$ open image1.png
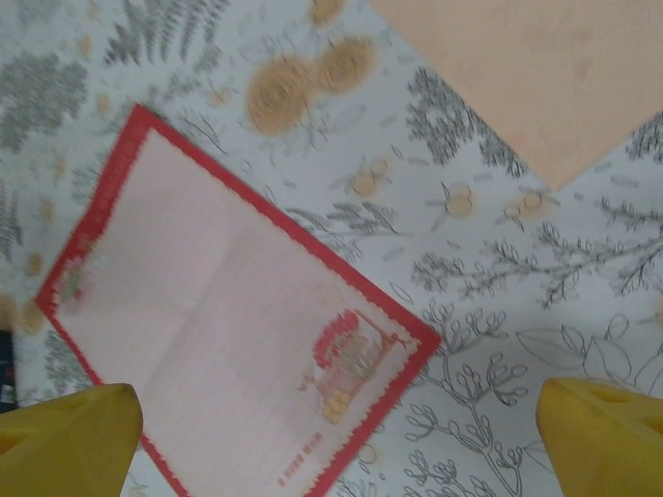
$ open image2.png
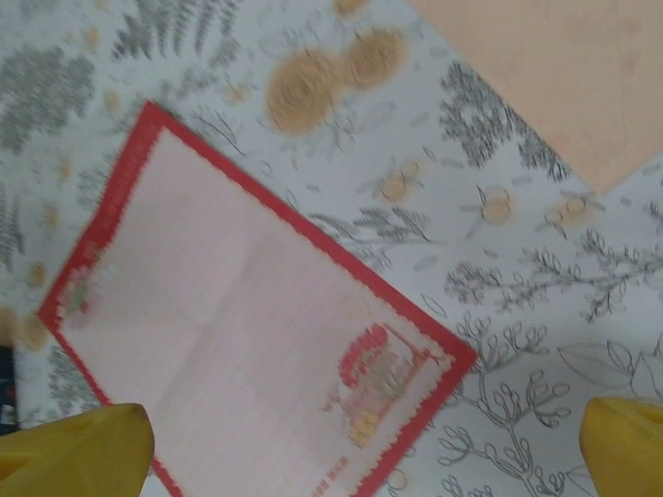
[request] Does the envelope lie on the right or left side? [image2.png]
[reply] Right
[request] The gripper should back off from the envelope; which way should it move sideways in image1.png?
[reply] Left
